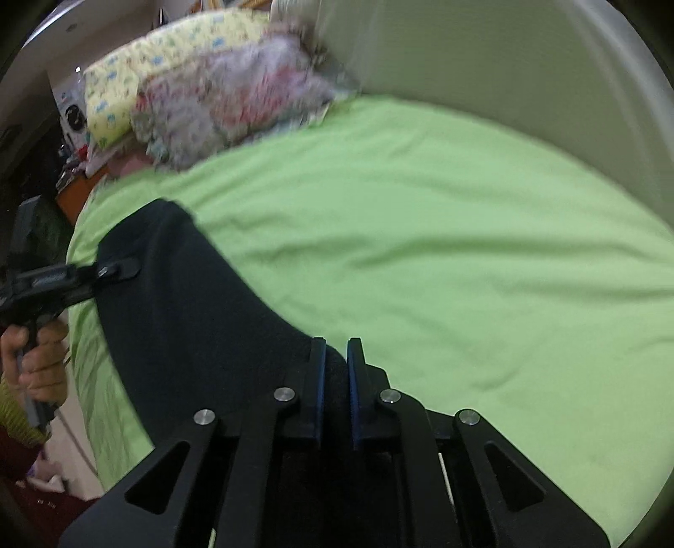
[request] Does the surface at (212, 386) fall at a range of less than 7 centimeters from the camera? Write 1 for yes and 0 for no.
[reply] 0
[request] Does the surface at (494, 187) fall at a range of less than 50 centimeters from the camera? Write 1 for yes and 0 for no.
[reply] 1
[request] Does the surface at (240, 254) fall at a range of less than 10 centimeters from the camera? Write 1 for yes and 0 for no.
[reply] 0
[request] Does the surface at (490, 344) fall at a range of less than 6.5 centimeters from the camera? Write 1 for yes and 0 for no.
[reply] 0
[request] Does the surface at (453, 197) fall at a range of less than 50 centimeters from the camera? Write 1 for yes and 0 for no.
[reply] 1
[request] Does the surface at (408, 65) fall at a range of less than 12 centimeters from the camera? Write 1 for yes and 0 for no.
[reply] 0
